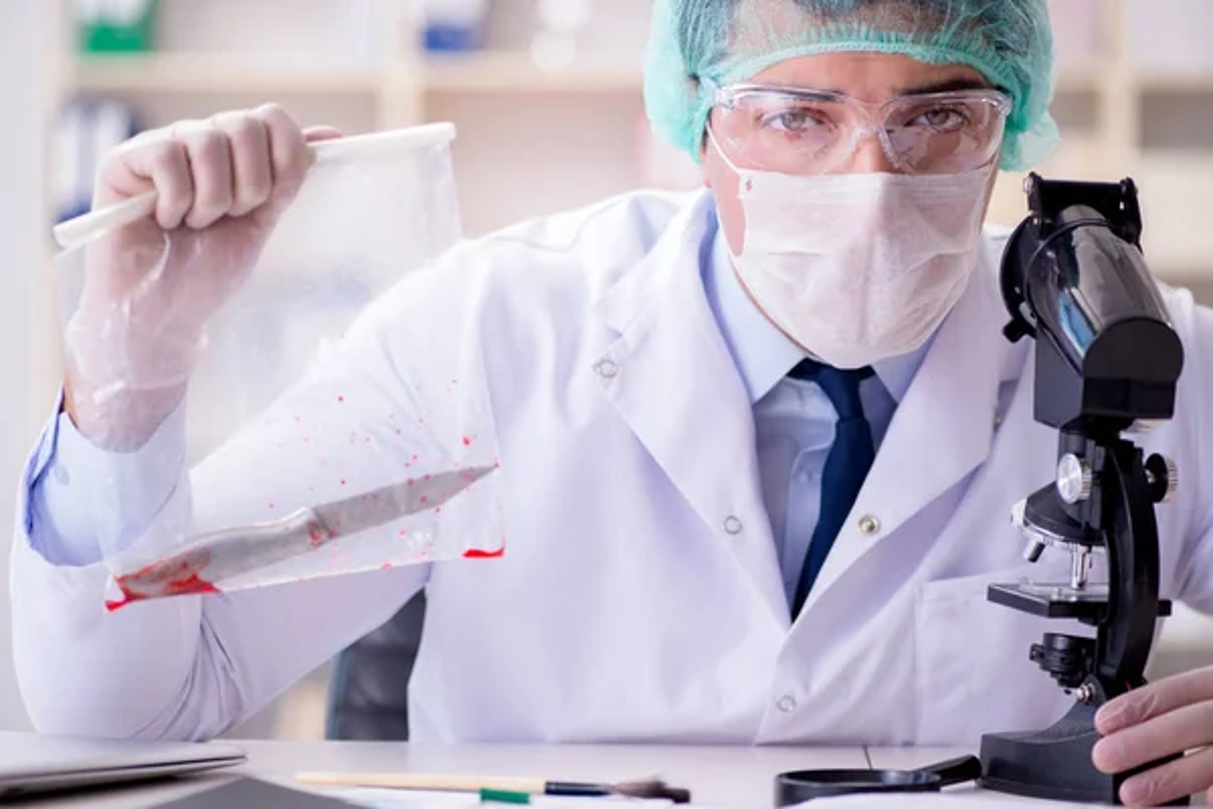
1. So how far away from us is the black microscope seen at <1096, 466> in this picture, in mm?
1166mm
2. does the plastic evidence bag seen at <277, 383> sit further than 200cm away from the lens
No
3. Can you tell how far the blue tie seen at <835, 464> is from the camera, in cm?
142.7cm
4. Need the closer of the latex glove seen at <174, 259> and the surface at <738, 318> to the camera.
The latex glove seen at <174, 259>
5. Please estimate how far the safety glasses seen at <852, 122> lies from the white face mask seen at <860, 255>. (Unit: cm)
7.1cm
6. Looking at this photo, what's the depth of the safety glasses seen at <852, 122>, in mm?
1352mm
